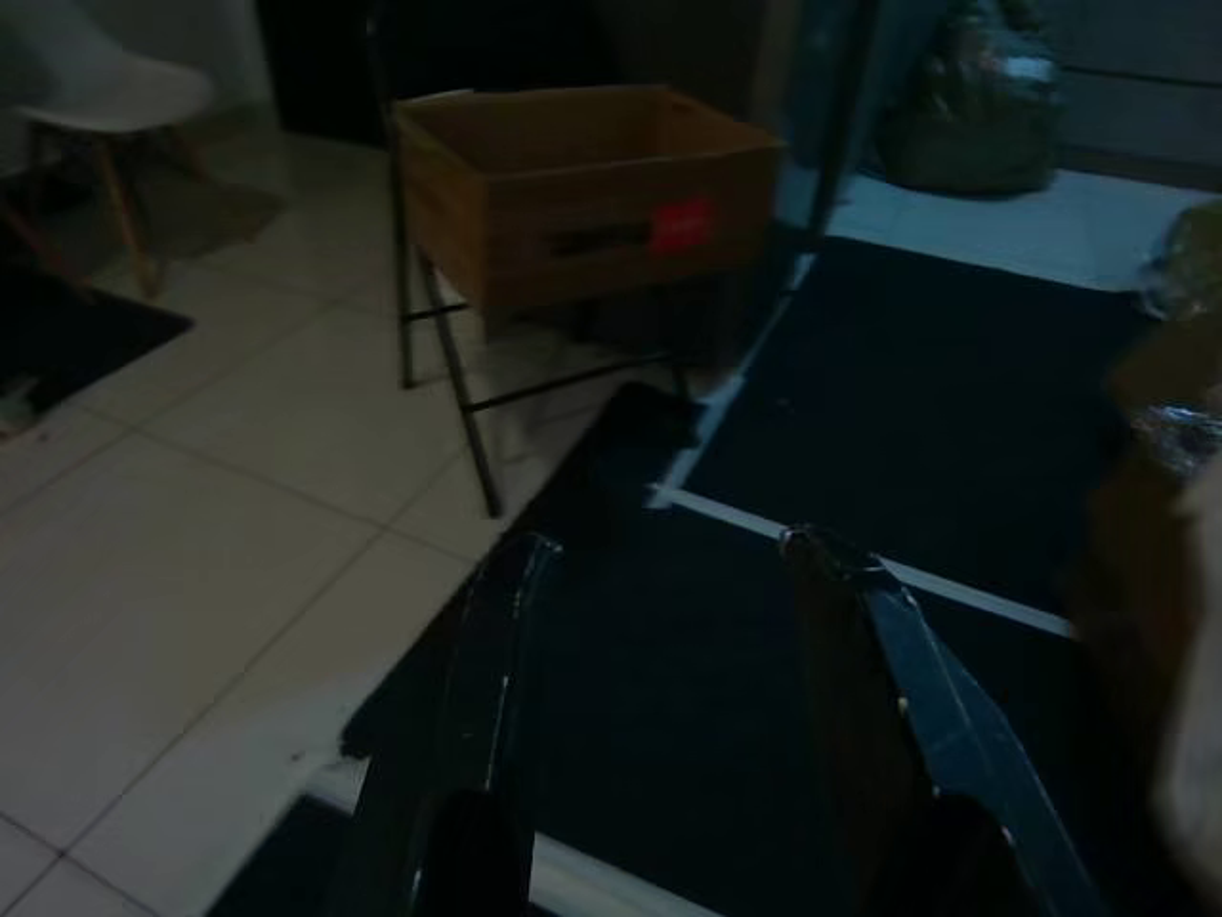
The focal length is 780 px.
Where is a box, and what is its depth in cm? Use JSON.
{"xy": [554, 195], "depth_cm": 89.3}
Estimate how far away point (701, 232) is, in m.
1.030
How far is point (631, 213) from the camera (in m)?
0.953
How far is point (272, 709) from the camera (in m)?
0.964
